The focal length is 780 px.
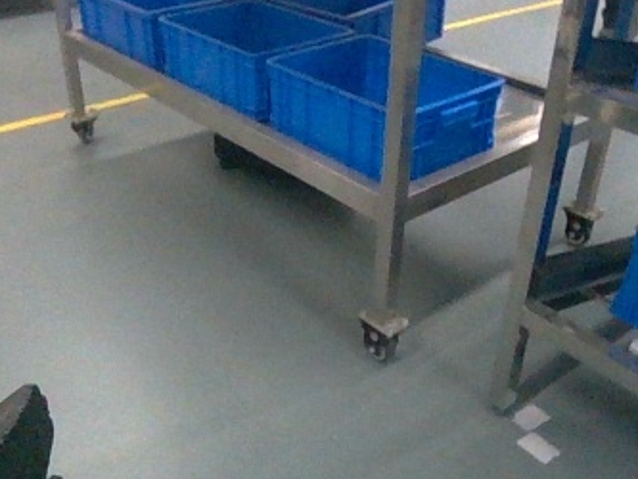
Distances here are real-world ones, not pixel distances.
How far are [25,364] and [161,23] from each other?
3.111ft

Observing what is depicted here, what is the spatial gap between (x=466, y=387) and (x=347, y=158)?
54.4cm

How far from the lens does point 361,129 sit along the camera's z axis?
1.567 m

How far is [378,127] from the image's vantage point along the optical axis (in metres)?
1.526

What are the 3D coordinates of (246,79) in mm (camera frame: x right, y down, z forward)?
(-173, -377, 1819)

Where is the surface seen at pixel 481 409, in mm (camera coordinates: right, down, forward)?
(329, 345, 1576)

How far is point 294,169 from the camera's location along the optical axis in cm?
171.0

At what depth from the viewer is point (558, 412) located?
157.2 cm

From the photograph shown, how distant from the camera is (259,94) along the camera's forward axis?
1815 mm

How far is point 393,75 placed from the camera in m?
1.369

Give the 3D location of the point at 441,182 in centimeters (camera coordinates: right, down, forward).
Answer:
(24.6, -11.5, 157.3)

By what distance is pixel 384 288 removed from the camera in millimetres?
1596

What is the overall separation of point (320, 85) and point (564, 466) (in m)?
0.891

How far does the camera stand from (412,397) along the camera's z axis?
1600 millimetres

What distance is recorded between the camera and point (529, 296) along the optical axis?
140.4cm
